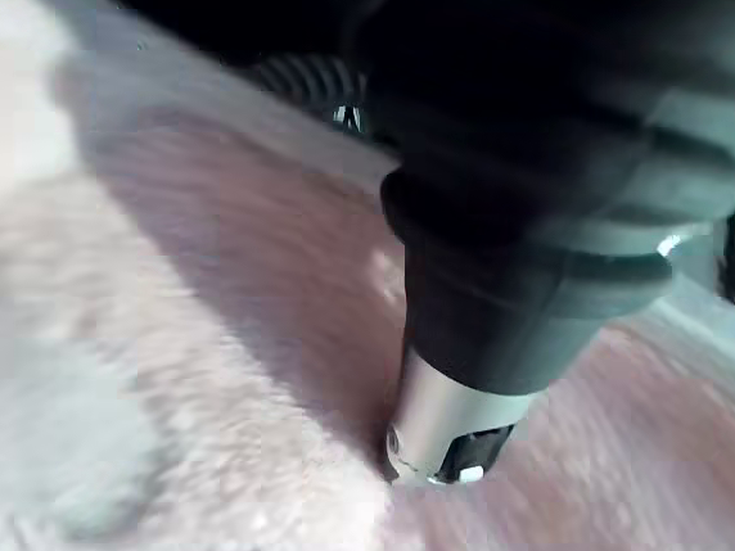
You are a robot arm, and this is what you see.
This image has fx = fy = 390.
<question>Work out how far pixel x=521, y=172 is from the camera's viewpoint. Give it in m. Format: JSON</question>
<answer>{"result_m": 0.054}</answer>
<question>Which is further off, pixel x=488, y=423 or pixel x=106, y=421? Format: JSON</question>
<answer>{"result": "pixel x=106, y=421"}</answer>
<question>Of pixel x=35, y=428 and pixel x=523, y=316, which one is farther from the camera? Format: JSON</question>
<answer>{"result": "pixel x=35, y=428"}</answer>
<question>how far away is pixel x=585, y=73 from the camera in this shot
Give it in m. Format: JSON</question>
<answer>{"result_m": 0.047}</answer>
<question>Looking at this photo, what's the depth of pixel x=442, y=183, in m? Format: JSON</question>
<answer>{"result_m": 0.064}</answer>
